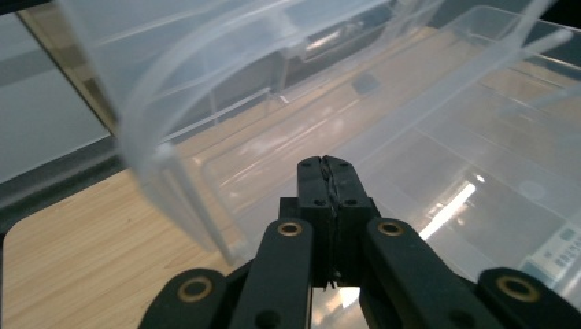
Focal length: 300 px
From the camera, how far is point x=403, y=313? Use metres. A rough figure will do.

0.05 metres.

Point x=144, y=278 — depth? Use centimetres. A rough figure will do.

32 centimetres.

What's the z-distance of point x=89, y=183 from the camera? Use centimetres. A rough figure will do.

123 centimetres.

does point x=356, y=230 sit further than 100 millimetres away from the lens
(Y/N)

N.

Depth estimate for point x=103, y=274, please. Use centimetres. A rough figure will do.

33 centimetres.

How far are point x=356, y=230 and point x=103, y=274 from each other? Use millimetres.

350 millimetres.

